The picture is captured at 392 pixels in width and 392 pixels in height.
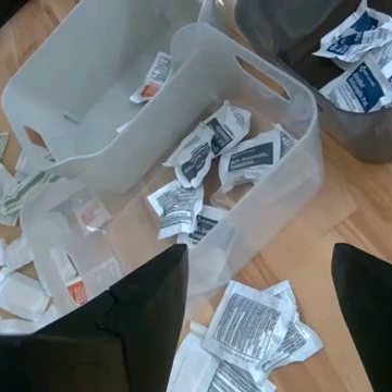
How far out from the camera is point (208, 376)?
0.777 ft

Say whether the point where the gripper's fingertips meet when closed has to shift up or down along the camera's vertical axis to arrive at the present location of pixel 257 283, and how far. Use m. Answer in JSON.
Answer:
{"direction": "down", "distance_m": 0.043}

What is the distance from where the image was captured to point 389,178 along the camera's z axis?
0.23 m

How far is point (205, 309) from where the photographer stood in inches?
10.20

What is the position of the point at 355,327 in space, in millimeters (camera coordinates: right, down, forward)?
(41, 34, 87)

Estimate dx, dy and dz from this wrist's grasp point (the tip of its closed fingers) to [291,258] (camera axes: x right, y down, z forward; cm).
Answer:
(4.5, 2.4, 13.5)

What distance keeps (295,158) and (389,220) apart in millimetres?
85

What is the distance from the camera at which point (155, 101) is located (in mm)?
278

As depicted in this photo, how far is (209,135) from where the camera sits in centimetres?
29.9

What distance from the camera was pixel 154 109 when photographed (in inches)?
11.12

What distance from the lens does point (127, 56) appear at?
38.5cm

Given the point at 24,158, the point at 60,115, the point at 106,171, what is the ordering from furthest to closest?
1. the point at 24,158
2. the point at 60,115
3. the point at 106,171

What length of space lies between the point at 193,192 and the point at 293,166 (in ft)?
0.35

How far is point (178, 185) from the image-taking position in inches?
11.51

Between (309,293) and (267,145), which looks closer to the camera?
(309,293)

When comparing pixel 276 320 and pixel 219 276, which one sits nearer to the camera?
pixel 276 320

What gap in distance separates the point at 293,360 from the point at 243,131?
17.2 cm

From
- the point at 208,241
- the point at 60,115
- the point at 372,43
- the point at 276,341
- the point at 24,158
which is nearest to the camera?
the point at 208,241

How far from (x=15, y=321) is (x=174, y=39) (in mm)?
291

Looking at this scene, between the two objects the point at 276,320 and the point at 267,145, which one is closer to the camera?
the point at 276,320

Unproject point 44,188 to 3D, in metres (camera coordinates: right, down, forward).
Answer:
(-0.115, -0.005, 0.283)

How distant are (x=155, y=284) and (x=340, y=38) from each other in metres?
0.27

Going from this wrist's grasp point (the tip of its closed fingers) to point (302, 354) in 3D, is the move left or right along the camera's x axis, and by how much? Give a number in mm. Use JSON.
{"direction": "right", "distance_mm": 45}

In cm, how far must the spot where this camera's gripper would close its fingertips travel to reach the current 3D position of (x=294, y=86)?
12.8

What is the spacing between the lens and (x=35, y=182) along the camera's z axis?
0.40m

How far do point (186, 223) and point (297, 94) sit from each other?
0.415 ft

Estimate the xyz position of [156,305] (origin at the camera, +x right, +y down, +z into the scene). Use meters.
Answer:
(-0.008, 0.023, 0.075)
